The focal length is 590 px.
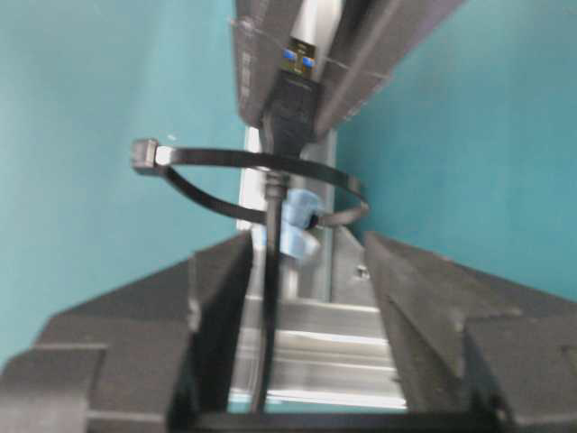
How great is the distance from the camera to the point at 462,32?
26.8cm

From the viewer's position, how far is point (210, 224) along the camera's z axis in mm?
220

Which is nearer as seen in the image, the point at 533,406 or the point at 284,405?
the point at 533,406

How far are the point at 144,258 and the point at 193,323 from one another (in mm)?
139

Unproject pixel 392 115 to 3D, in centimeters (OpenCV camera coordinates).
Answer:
(4.5, -4.6, 24.8)

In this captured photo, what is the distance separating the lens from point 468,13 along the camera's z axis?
0.272 meters

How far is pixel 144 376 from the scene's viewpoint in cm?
6.7

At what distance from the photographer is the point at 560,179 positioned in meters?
0.249

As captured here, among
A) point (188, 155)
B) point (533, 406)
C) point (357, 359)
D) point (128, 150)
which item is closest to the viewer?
point (533, 406)

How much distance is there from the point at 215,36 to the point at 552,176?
0.155 m

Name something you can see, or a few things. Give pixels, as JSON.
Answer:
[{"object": "wire", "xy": [271, 299]}]

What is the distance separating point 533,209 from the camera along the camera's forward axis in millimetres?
242

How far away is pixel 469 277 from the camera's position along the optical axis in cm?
10.2

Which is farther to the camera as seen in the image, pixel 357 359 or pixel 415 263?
pixel 357 359

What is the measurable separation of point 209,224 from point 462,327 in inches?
5.84

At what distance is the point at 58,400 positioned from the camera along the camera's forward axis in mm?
63

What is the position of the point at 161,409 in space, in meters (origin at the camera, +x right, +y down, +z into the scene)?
(-0.013, 0.020, 0.062)

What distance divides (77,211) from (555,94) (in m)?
0.211
